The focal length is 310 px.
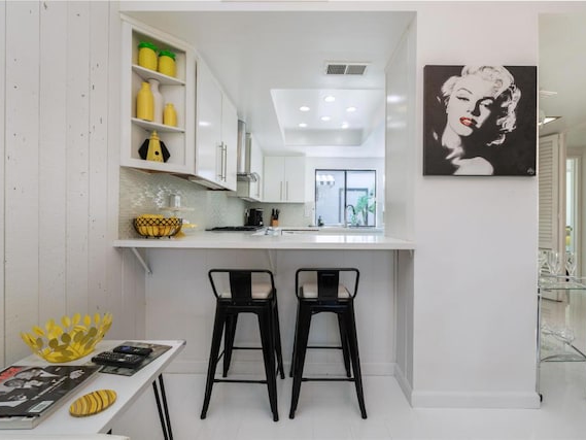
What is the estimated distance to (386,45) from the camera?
6.71ft

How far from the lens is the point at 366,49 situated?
209 centimetres

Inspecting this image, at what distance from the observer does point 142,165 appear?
6.36 feet

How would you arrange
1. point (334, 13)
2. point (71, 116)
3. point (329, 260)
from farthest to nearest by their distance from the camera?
point (329, 260), point (334, 13), point (71, 116)

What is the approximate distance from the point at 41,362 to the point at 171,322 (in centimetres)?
105

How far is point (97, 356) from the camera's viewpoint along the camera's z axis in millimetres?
1131

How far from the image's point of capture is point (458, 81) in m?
1.73

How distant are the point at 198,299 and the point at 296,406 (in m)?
0.93

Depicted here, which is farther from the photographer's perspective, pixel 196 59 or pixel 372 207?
pixel 372 207

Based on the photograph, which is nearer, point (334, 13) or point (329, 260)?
point (334, 13)

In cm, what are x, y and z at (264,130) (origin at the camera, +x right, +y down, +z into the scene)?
(-38, -119, 415)

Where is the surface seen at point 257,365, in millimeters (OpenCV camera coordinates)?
(-238, 997, 2156)

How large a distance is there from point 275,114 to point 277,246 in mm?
2283

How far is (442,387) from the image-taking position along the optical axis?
1782mm

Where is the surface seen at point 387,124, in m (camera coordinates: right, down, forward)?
(0.71, -0.72, 2.33)

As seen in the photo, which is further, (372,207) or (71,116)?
(372,207)

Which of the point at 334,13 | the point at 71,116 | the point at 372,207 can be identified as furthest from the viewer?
the point at 372,207

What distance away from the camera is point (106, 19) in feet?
5.64

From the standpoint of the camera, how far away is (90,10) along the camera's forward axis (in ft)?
5.19

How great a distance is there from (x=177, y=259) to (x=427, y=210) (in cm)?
163

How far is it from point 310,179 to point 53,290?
510 cm

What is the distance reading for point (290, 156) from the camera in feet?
18.6

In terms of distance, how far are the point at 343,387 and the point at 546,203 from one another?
13.1 feet
